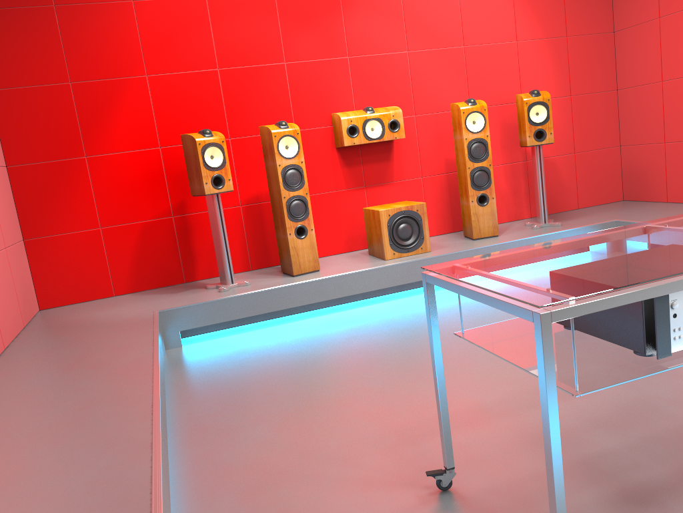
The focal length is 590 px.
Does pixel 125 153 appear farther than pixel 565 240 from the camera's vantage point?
Yes

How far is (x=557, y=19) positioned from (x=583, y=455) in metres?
4.28

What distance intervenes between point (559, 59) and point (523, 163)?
0.94m

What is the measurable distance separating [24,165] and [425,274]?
339 cm

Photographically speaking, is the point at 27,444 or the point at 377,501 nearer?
the point at 377,501

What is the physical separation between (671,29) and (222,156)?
367 cm

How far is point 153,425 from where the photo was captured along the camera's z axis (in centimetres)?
193

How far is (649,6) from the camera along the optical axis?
484 centimetres

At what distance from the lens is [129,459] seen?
67.7 inches

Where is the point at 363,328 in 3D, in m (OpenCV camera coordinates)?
(0.13, 0.43, 3.51)

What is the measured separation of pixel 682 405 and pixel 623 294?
1.17m

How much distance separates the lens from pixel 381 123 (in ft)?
14.6

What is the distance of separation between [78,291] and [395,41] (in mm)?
3031

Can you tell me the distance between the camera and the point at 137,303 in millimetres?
3909

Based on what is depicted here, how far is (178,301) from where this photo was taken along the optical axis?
3.79 meters

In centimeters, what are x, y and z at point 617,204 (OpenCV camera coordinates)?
(249, -47, 533)

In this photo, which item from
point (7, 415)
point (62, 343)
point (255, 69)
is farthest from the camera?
point (255, 69)

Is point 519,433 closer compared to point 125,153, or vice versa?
point 519,433

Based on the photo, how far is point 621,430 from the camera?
1986 millimetres

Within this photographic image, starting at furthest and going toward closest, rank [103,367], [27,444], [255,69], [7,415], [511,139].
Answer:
[511,139] > [255,69] > [103,367] > [7,415] > [27,444]

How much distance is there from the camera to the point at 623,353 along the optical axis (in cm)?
141

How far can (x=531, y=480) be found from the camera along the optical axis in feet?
5.83

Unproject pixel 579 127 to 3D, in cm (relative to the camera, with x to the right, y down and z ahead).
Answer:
(212, -115, 525)
